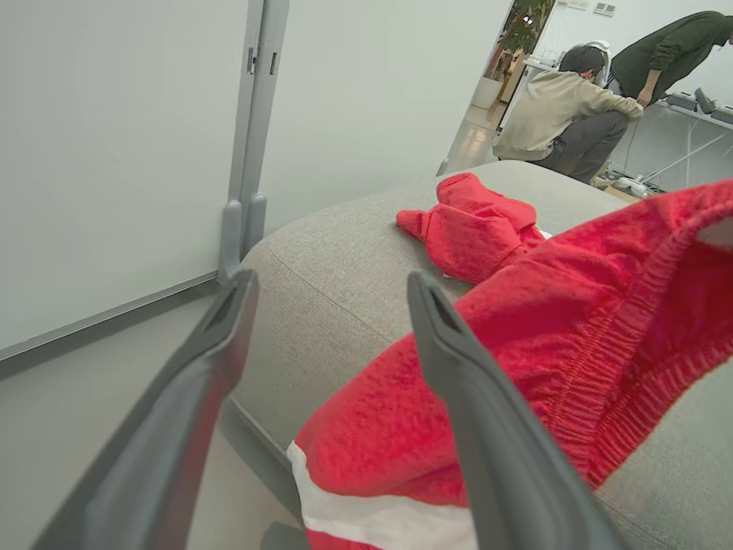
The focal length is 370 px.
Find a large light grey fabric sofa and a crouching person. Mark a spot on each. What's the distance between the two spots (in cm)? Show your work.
Large light grey fabric sofa: at (336, 260), depth ≈ 41.3 cm
Crouching person: at (557, 114), depth ≈ 186.1 cm
Offset in the image plane ≈ 138.9 cm
Depth offset = 186.1 - 41.3 = 144.8 cm
Distance = √(offset in the image plane² + depth offset²) = √(138.9² + 144.8²) = 200.6 cm
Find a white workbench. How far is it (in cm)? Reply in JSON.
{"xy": [695, 114], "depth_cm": 236.4}
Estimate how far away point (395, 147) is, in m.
1.075
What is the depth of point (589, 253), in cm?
15.5
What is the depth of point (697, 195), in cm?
13.9
